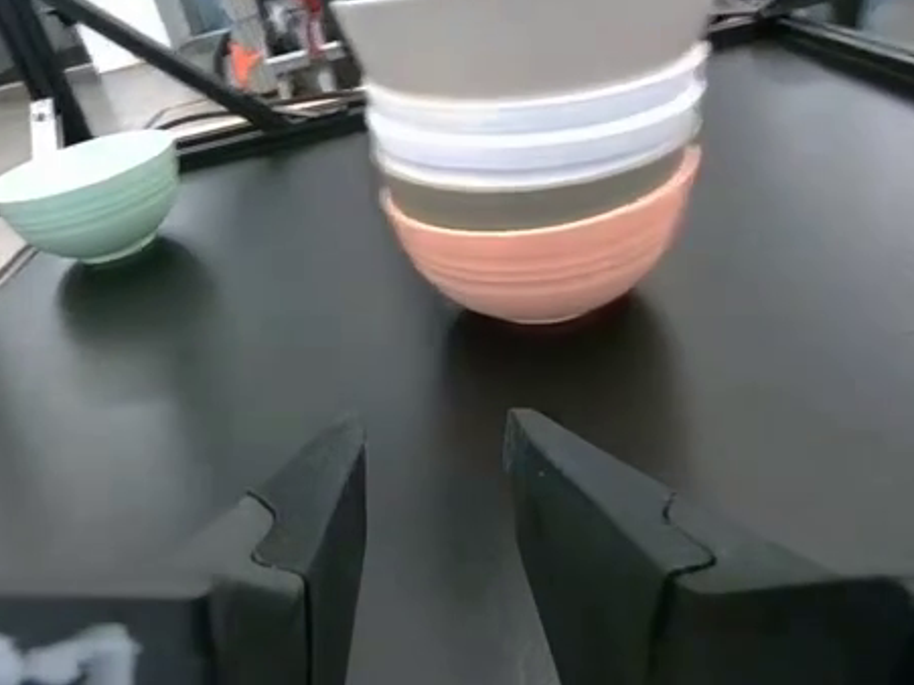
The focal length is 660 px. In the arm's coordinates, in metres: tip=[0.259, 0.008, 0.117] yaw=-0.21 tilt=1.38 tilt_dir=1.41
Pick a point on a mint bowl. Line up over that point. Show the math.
Mint bowl: at (90, 191)
Where the gripper would land: below the image
Offset right in the image ≈ -0.229 m
Offset up in the image ≈ 0.373 m
Image right, in the arm's axes = (cos(yaw), sin(yaw)) = (cos(-0.21), sin(-0.21)) = (0.978, -0.208)
Image up, in the arm's axes = (-sin(yaw), cos(yaw)) = (0.208, 0.978)
Move = offset right · image right + offset up · image up = -0.229 · (0.978, -0.208) + 0.373 · (0.208, 0.978) = (-0.146, 0.412) m
New position = tip + move = (0.259, 0.008) + (-0.146, 0.412) = (0.113, 0.420) m
Length of the move = √((-0.146)² + 0.412²) = 0.437 m
Lined up to begin with (within 0.02 m)? 0.437 ≥ 0.02, so no
